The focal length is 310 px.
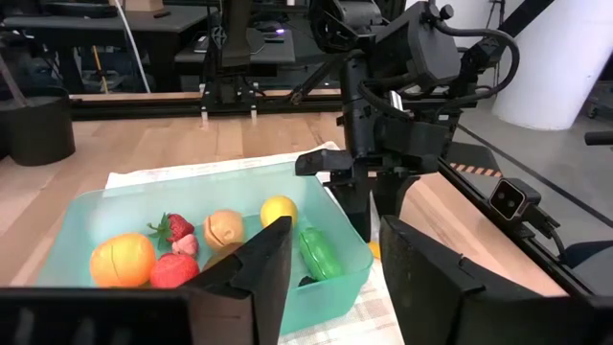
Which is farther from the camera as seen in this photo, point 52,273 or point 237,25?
point 237,25

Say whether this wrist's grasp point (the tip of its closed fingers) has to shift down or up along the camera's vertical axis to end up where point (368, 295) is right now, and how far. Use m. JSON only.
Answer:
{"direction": "down", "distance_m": 0.101}

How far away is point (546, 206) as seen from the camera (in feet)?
6.167

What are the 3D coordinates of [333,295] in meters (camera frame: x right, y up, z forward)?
(0.020, -0.099, 0.257)

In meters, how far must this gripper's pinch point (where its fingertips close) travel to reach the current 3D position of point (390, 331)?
0.216

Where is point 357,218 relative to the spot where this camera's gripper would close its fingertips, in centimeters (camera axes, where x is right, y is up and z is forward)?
(4.2, -2.8, 22.8)

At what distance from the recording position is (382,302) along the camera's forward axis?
0.303 meters

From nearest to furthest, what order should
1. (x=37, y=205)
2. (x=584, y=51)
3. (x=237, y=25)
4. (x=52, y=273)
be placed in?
(x=52, y=273)
(x=37, y=205)
(x=237, y=25)
(x=584, y=51)

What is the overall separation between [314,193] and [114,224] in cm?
22.6

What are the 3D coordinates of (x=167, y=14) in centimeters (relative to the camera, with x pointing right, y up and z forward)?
(-48.1, 54.4, 104.0)

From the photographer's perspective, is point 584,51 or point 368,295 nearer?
point 368,295

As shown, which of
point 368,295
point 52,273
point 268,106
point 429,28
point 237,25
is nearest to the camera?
point 52,273

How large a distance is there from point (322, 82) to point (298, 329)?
2.418 feet

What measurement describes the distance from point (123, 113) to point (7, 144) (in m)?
0.226

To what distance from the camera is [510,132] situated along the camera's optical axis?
9.418 ft

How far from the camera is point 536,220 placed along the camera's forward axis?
1.242 feet

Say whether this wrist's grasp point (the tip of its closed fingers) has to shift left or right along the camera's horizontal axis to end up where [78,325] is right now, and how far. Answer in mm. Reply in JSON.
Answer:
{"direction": "left", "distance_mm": 37}

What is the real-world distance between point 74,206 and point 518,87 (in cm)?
357.4

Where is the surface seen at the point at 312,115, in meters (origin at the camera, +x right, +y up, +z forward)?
(0.008, 0.143, 0.735)

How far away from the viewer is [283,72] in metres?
0.966

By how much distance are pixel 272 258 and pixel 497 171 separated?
98.72 inches

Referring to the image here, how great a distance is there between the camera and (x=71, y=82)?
2.053 m

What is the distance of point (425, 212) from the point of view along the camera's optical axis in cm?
43.7

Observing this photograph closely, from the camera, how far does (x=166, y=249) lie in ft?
1.137

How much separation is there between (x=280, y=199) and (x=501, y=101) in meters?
3.499

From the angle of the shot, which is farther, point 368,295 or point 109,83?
point 109,83

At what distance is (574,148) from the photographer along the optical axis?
263.7 cm
